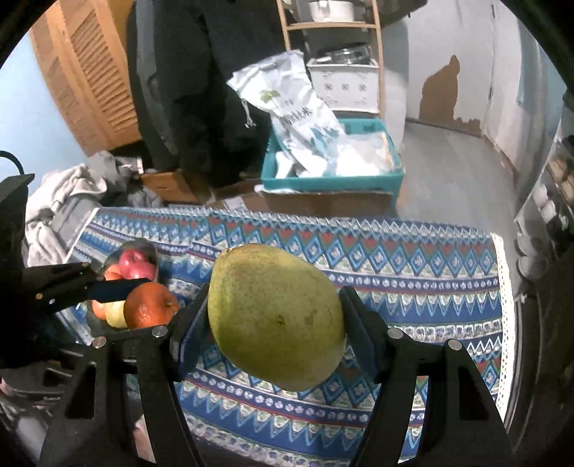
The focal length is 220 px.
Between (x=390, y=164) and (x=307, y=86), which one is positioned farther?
(x=307, y=86)

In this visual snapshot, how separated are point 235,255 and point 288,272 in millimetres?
26

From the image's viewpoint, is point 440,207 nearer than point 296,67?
No

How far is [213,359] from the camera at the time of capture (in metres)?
0.281

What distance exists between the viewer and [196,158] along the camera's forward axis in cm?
62.2

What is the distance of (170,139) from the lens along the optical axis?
2.021ft

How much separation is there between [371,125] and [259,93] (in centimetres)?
36.5

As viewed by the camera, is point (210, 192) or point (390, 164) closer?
point (390, 164)

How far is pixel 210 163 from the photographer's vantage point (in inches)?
25.98

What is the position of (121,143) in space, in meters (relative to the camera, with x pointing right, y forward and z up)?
(-0.741, 0.795, 0.419)

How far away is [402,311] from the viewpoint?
0.910 feet

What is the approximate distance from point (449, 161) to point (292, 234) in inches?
46.23

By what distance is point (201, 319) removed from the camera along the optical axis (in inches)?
3.46

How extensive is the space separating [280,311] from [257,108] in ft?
1.863

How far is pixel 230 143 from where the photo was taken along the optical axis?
67.0 centimetres

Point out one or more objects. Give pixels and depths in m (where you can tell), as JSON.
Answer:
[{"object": "wall", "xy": [441, 89], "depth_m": 0.927}, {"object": "teal crate", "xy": [333, 179], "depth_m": 0.482}, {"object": "wooden shelf", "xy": [330, 26]}, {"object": "patterned cloth", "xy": [412, 287], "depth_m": 0.292}, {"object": "bowl", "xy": [150, 249], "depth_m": 0.391}, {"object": "green mango", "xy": [274, 316], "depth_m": 0.079}]

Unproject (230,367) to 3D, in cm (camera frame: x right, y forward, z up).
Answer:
(-6.8, 27.4, -19.6)

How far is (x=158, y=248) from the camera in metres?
0.449
